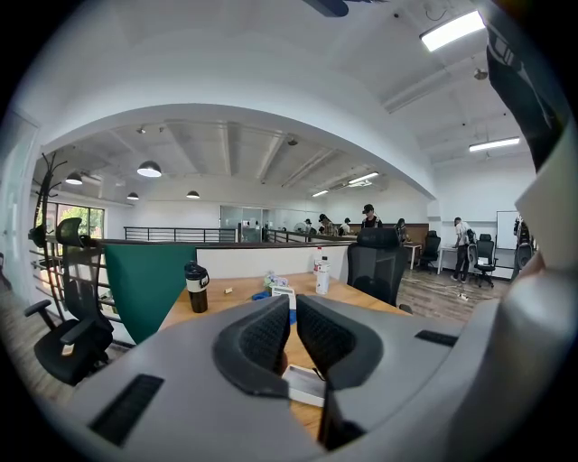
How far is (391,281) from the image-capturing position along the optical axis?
851 mm

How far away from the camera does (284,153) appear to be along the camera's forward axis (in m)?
3.927

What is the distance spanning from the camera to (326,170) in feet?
14.867

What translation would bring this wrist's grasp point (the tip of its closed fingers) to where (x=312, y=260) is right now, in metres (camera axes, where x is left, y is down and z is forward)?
(-0.202, 0.211, 0.995)

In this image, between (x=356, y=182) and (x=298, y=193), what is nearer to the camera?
(x=356, y=182)

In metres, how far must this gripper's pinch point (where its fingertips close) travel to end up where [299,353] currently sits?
0.381

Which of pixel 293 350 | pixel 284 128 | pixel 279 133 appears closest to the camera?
pixel 293 350

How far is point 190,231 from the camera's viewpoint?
492.5 centimetres

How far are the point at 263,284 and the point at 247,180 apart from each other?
5573 mm

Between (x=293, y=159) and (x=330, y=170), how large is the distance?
4.498 feet

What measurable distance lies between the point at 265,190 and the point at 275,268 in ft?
17.157

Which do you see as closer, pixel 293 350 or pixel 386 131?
pixel 293 350

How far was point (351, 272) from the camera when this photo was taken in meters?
1.113

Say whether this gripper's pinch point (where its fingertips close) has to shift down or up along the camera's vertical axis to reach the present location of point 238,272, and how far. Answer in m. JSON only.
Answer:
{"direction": "down", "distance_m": 0.249}

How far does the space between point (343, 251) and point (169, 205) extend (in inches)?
251.61

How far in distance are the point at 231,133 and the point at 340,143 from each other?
9.759 feet

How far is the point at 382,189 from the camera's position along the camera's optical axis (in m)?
4.262

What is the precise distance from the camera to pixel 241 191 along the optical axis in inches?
217.92

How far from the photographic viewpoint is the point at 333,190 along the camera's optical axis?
17.435 ft

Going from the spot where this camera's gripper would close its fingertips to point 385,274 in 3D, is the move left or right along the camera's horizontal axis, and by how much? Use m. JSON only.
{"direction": "right", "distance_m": 0.756}

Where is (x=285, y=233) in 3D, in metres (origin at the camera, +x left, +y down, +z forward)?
(0.056, 0.140, 4.110)

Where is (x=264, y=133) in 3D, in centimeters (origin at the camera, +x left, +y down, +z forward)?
(58.7, -237.7, 298.1)

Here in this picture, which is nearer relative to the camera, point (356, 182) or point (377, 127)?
point (377, 127)

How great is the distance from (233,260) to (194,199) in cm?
554.2

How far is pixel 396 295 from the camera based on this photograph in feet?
2.685

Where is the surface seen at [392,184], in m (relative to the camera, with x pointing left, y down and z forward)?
(-3.676, -1.554, 3.965)

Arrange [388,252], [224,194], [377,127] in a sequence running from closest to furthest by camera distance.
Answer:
[388,252], [377,127], [224,194]
